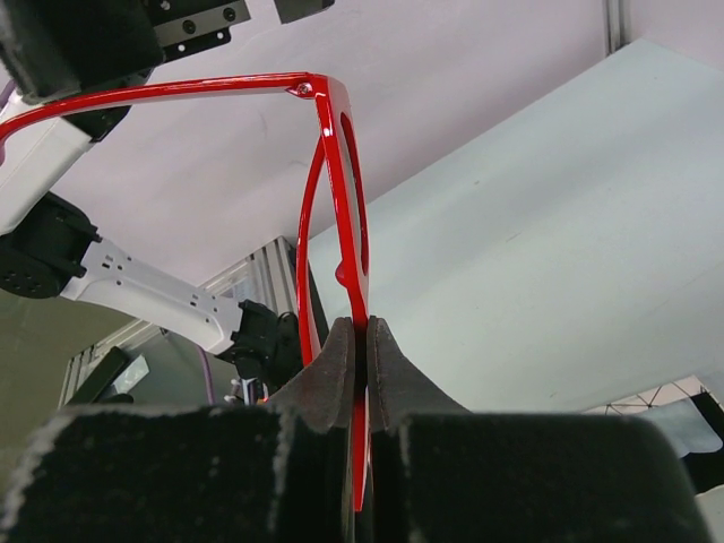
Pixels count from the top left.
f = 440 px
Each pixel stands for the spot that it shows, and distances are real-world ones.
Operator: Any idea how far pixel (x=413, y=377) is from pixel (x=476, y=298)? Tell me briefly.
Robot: Around 0.546 m, point to point.
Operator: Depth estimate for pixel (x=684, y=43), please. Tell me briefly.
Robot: 0.675 m or so.
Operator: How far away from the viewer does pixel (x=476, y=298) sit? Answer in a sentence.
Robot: That's 0.619 m.
